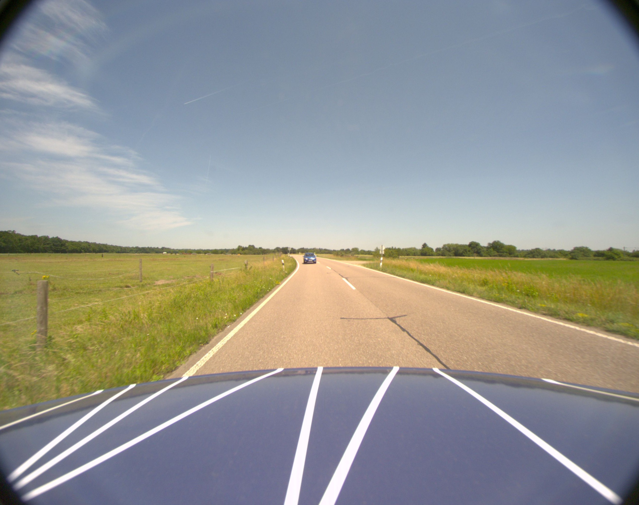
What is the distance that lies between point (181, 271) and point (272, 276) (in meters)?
13.8

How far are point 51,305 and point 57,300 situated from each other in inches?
64.1

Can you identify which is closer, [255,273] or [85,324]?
[85,324]

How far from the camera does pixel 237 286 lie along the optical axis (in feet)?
36.1

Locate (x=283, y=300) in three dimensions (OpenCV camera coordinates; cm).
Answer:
(-134, 162, 795)

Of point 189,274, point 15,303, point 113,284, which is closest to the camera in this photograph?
point 15,303

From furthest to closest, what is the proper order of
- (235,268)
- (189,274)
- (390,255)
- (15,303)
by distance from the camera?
(390,255), (235,268), (189,274), (15,303)

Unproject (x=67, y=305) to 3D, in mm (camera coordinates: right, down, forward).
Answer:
(-10069, 2018, 8907)

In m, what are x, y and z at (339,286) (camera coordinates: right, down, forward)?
(0.89, 1.52, 10.69)

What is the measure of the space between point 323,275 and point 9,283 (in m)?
19.5

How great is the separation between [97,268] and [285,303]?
93.4ft

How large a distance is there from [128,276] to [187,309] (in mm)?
14919

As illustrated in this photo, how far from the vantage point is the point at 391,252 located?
7712cm

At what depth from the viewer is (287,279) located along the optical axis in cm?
1429

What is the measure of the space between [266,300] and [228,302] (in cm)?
127

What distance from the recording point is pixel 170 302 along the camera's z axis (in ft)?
23.0

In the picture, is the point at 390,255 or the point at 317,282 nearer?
the point at 317,282

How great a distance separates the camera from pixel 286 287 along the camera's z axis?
10973 mm

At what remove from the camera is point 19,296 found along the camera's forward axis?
35.3ft

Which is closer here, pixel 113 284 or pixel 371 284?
pixel 371 284

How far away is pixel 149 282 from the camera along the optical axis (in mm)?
15365

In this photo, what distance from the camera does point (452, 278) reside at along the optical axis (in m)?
11.7

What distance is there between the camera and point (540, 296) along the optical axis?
7.58m
